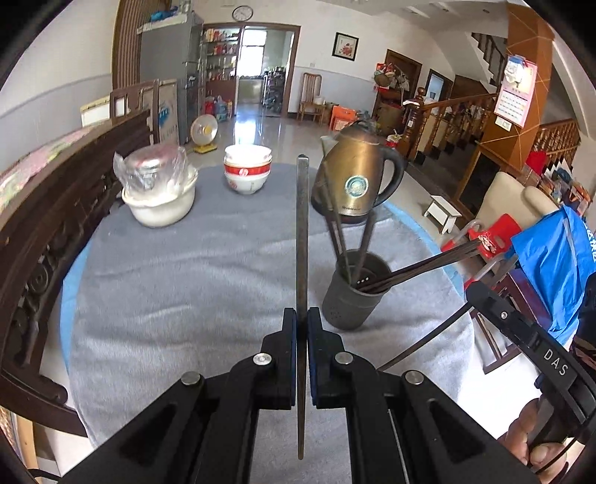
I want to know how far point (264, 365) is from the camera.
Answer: about 8.1 cm
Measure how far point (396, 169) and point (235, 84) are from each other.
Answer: about 424.1 cm
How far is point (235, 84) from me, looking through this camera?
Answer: about 322.7 cm
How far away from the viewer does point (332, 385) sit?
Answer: about 7.4 cm
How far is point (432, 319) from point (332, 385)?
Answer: about 37.9 cm
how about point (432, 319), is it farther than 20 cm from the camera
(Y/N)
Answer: Y
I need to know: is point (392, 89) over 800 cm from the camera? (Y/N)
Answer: N
